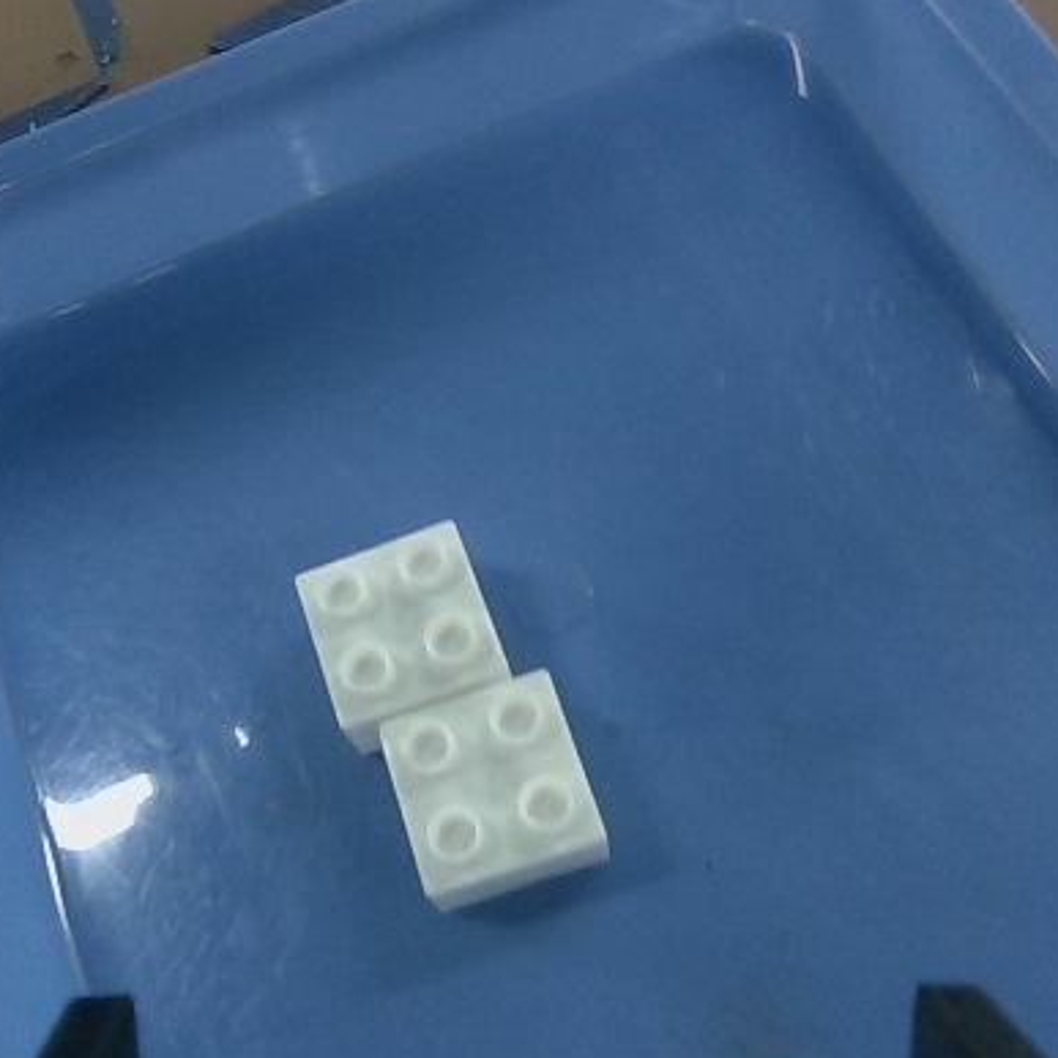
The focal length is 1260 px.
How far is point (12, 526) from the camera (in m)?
0.274
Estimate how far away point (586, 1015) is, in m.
0.216
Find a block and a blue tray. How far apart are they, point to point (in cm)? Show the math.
Block: at (501, 810), depth ≈ 21.2 cm
Blue tray: at (701, 255), depth ≈ 27.5 cm
Difference in the image plane ≈ 11.8 cm
Depth difference = 27.5 - 21.2 = 6.3 cm
Distance = √(difference in the image plane² + depth difference²) = √(11.8² + 6.3²) = 13.4 cm
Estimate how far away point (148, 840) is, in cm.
24.1
